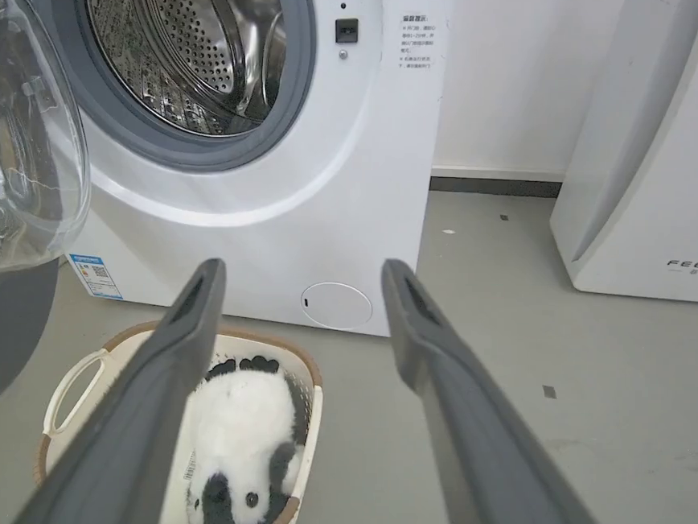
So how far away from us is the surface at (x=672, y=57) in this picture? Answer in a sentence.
The surface at (x=672, y=57) sits about 52.6 cm away.
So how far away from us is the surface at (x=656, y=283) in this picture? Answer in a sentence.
The surface at (x=656, y=283) sits about 73.2 cm away.
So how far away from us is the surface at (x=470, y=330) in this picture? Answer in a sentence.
The surface at (x=470, y=330) sits about 72.4 cm away.
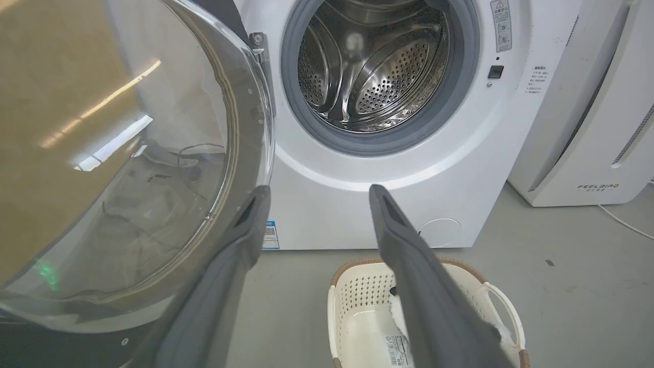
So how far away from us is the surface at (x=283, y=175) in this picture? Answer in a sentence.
The surface at (x=283, y=175) sits about 53.9 cm away.
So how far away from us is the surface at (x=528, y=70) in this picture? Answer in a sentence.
The surface at (x=528, y=70) sits about 40.7 cm away.
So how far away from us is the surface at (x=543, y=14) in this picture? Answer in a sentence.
The surface at (x=543, y=14) sits about 35.9 cm away.
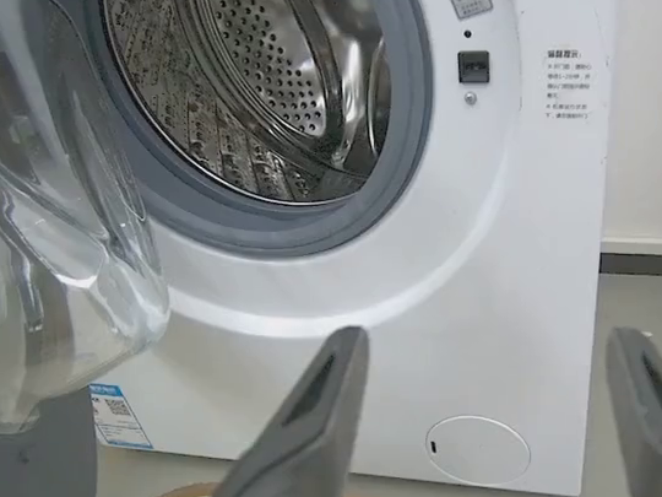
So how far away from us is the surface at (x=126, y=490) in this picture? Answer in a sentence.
The surface at (x=126, y=490) sits about 79.9 cm away.
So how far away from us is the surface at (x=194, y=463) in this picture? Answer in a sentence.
The surface at (x=194, y=463) sits about 80.8 cm away.
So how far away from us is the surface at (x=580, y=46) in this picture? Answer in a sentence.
The surface at (x=580, y=46) sits about 38.1 cm away.
